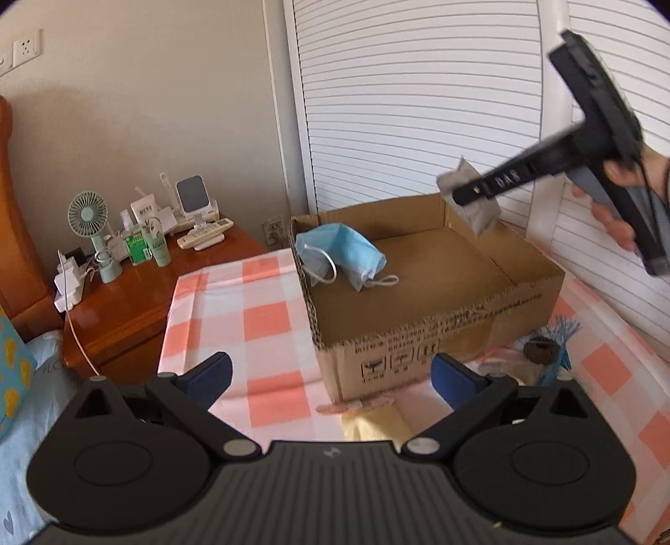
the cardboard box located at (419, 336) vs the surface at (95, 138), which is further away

the surface at (95, 138)

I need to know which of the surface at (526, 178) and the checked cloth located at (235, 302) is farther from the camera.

the checked cloth located at (235, 302)

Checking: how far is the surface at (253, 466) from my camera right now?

53 millimeters

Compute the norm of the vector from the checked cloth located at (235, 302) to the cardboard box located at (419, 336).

256 millimeters

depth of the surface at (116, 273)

602 millimeters

